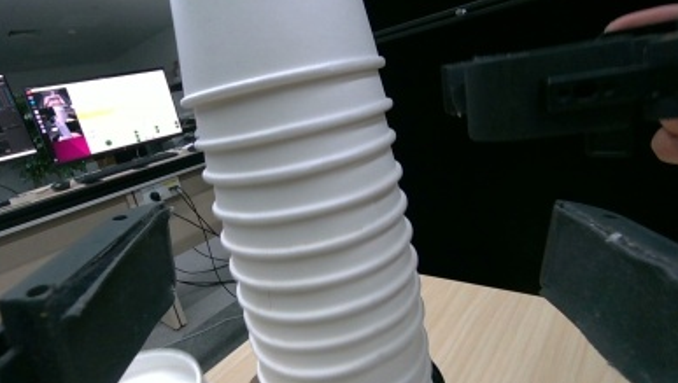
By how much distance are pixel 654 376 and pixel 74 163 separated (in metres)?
1.919

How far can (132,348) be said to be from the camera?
73 millimetres

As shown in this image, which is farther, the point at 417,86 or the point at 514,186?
the point at 417,86

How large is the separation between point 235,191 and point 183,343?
166.7cm

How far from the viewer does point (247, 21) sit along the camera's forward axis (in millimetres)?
125

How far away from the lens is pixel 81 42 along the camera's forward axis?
4594 millimetres

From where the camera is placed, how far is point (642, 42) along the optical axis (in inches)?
3.87

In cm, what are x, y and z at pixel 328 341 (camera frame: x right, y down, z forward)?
(-0.4, 5.9, 14.9)

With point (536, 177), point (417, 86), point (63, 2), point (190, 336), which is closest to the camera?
point (536, 177)

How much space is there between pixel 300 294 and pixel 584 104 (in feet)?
0.363

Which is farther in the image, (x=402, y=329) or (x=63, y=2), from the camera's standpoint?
(x=63, y=2)

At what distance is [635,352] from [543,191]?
97.1cm

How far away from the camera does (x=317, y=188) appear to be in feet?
0.447

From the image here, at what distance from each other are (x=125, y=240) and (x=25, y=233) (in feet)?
4.762

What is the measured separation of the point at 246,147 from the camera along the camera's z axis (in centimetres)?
13.5

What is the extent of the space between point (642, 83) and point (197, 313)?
189.9 centimetres

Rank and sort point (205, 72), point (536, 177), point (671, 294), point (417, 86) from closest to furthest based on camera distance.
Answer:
point (671, 294) < point (205, 72) < point (536, 177) < point (417, 86)

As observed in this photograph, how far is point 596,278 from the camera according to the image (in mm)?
77

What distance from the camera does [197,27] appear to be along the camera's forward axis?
5.16 inches

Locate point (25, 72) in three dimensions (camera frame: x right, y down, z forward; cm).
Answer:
(-413.6, -157.1, 483.1)

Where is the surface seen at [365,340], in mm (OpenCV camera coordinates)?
(10, 59, 152)

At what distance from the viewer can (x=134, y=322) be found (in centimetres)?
7.3

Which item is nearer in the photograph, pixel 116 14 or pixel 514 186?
pixel 514 186
